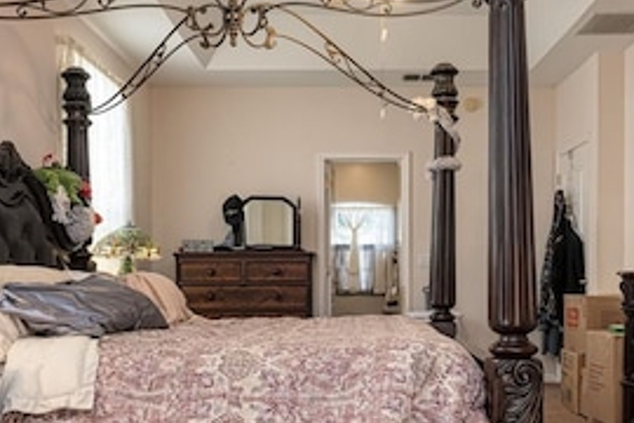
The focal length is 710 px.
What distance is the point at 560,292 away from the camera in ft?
19.9

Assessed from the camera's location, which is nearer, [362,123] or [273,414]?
[273,414]

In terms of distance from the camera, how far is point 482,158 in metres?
6.82

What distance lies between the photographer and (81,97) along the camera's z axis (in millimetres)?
4513

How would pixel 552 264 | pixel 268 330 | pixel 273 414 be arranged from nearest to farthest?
1. pixel 273 414
2. pixel 268 330
3. pixel 552 264

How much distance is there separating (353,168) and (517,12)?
5712 mm

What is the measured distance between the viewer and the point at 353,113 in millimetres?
6976

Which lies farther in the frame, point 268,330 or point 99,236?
point 99,236

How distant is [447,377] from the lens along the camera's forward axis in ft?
7.67

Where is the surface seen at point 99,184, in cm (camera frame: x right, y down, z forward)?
(-155, -17, 523)

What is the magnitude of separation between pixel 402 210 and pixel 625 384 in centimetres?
302

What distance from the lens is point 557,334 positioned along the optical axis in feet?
20.0

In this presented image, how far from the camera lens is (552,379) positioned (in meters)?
6.44

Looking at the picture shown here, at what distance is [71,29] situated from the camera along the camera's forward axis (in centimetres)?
492

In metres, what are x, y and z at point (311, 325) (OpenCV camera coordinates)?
(-0.03, 0.57, 3.48)

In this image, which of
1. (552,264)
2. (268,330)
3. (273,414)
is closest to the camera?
(273,414)

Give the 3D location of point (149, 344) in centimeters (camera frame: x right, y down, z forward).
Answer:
(-60, 48, 253)

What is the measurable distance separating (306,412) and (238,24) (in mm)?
1578

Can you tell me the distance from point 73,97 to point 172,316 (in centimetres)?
161

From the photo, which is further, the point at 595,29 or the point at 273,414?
the point at 595,29

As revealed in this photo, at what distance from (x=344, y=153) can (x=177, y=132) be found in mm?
1600

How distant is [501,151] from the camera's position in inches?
98.1

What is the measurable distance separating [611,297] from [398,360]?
11.0 ft
